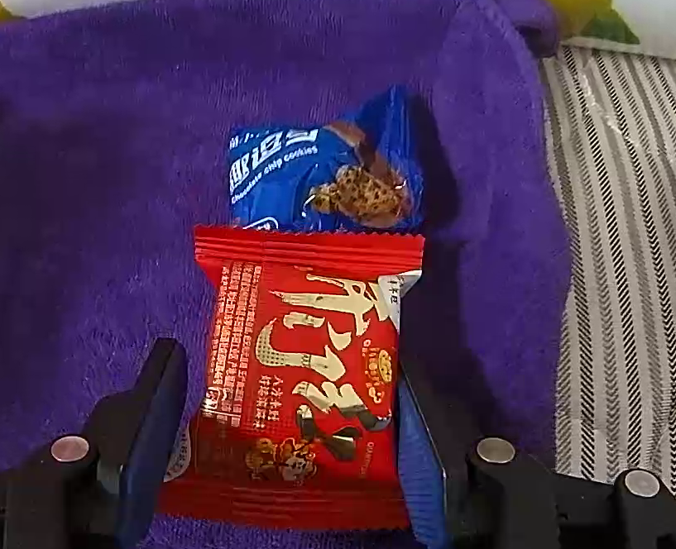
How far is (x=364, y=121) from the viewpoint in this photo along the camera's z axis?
0.152 m

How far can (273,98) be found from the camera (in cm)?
16.9

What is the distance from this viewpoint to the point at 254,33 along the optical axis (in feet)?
0.542

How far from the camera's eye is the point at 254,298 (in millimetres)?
107

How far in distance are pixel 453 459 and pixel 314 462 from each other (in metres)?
0.031

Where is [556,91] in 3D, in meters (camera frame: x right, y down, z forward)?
(0.088, -0.069, 0.179)

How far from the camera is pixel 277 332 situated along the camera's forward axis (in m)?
0.104

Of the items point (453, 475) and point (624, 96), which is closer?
point (453, 475)

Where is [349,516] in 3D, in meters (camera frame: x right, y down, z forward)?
(0.003, 0.051, 0.098)

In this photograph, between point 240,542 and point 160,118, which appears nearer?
point 240,542

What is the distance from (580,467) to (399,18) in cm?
15.0

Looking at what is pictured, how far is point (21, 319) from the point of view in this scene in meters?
0.145

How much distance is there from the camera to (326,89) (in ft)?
0.545

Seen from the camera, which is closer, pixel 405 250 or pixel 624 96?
pixel 405 250

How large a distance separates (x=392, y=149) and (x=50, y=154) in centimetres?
13.4

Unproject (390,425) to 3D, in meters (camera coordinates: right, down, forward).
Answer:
(0.011, 0.031, 0.100)

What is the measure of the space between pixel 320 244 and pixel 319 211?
2.6 centimetres

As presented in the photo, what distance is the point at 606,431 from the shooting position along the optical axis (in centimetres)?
12.6

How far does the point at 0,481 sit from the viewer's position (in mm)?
67

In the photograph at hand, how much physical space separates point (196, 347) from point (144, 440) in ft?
0.188

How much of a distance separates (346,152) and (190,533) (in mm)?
113

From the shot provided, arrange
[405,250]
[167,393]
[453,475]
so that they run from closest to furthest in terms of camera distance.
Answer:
1. [453,475]
2. [167,393]
3. [405,250]

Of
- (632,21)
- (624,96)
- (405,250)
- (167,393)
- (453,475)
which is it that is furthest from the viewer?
(624,96)
